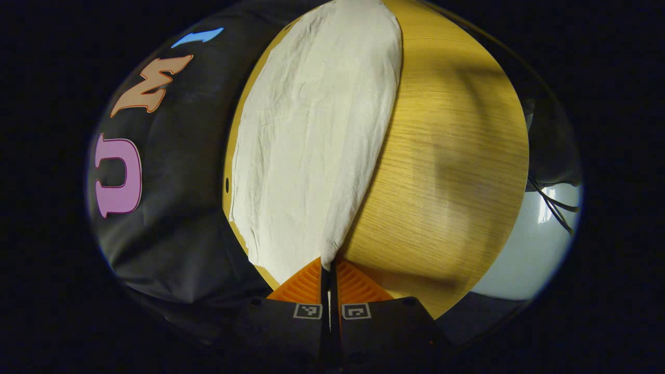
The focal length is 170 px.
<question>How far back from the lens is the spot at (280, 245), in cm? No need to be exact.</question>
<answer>19cm.</answer>
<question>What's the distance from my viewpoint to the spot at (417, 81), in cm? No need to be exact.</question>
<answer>I'd say 8cm.</answer>
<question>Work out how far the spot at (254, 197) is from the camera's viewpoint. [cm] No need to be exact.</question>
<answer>About 24cm.</answer>
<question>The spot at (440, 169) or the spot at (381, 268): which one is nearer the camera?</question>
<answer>The spot at (440, 169) sits closer.</answer>
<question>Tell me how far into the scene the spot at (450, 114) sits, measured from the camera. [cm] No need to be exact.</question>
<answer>7cm from the camera.</answer>
